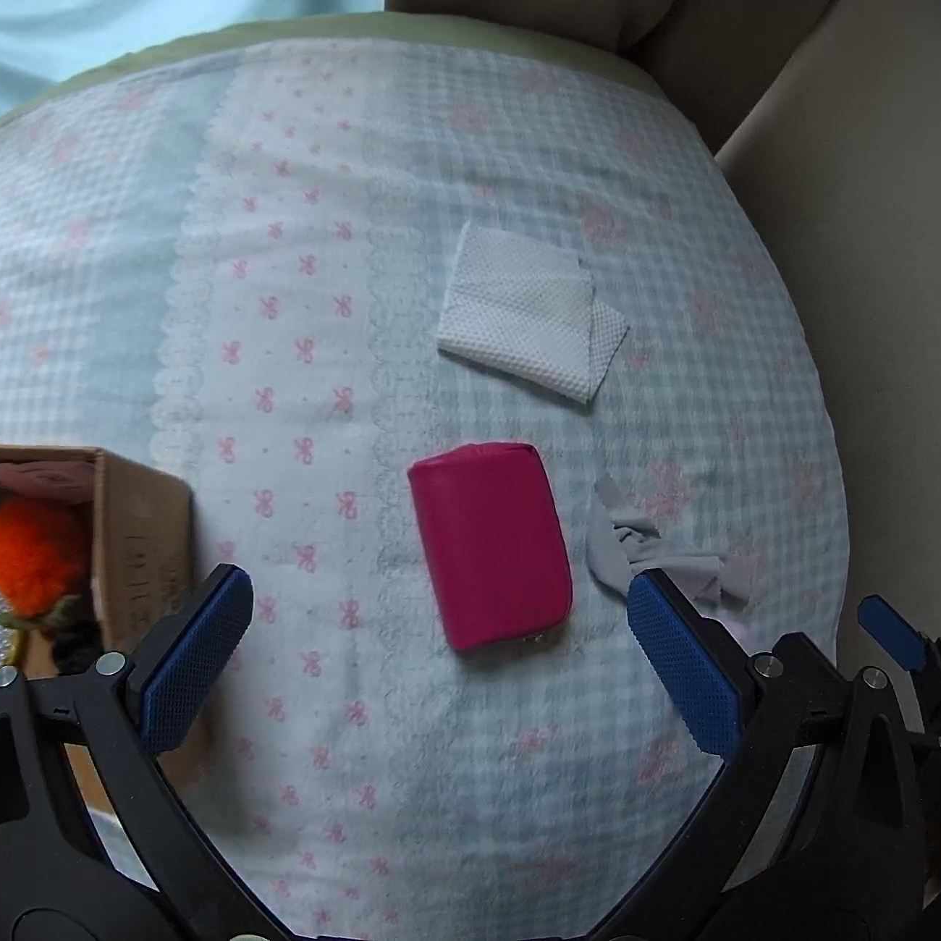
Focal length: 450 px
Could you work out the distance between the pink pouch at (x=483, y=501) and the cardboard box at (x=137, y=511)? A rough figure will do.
16 centimeters.
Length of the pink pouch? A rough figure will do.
10 centimeters.
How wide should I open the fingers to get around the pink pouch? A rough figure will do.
7 centimeters.
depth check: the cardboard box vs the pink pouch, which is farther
The pink pouch.
